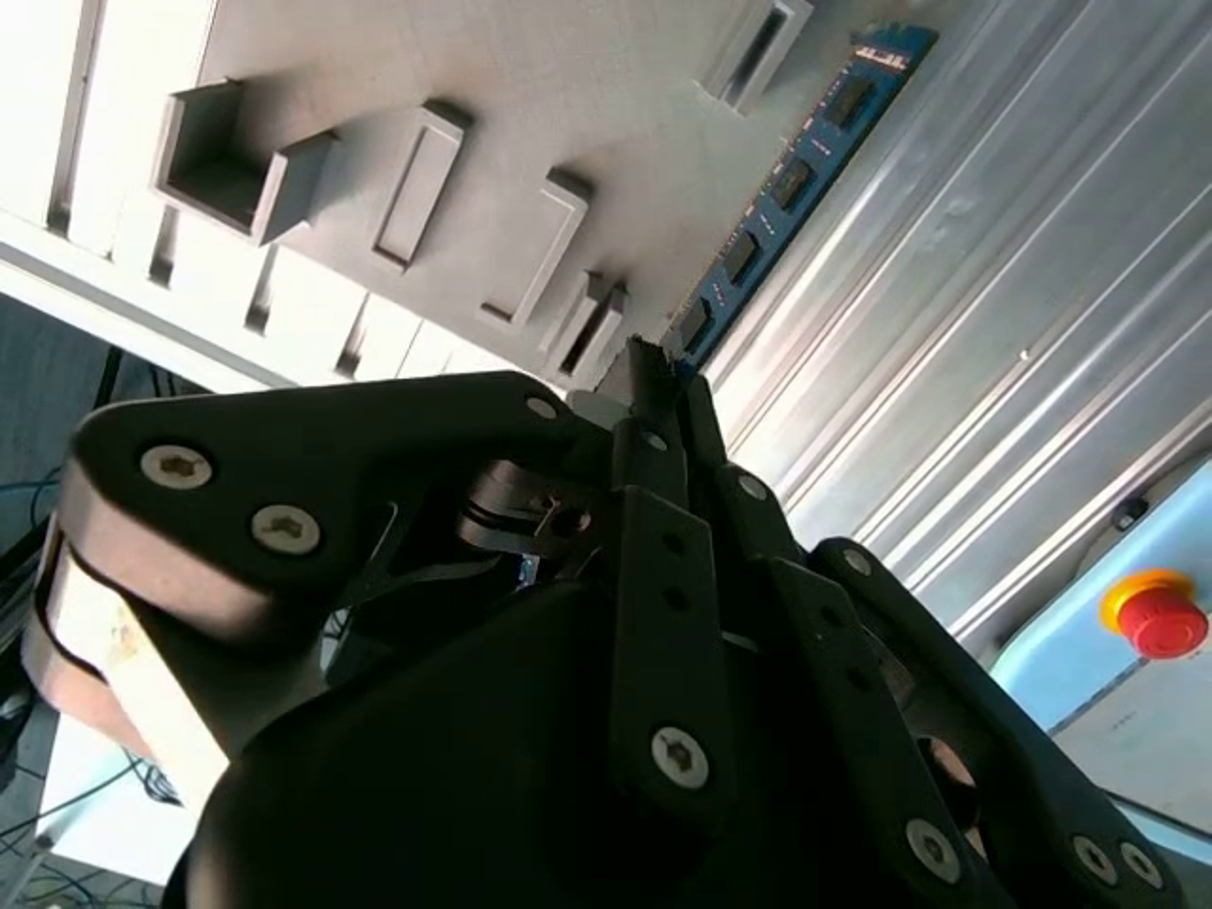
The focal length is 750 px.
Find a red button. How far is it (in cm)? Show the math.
Position in the image: (1163, 623)
Edge pixels: (1163, 588), (1163, 658)
Size in the image = 658 − 588 = 70 px
Real size ≈ 2.9 cm
Distance from the camera = focal length × real size ÷ size in the image = 750 × 2.9 ÷ 70 = 31.1 cm
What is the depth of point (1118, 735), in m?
0.364
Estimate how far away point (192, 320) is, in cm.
30.9
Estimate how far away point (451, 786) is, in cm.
6.2
